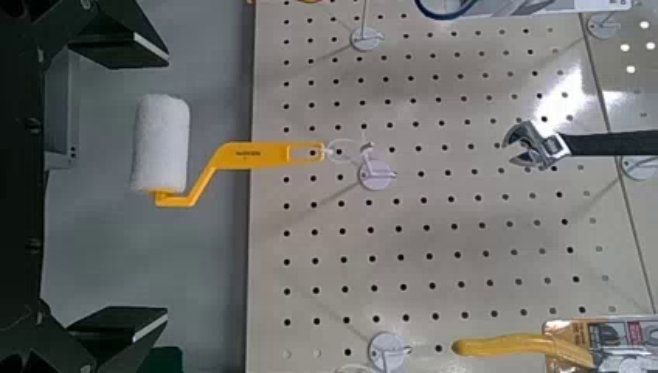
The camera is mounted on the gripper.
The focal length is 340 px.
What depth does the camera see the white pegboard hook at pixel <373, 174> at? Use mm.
In camera coordinates, the white pegboard hook at pixel <373, 174> has a depth of 358mm.

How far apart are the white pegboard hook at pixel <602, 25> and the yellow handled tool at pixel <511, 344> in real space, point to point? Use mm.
The vector from the white pegboard hook at pixel <602, 25> to the yellow handled tool at pixel <511, 344> has a length of 398mm.

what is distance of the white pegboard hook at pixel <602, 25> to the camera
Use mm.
From the viewpoint of this photo, the white pegboard hook at pixel <602, 25> is 398mm away.

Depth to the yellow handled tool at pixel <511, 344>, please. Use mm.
From the lens, the yellow handled tool at pixel <511, 344> is about 237mm away.

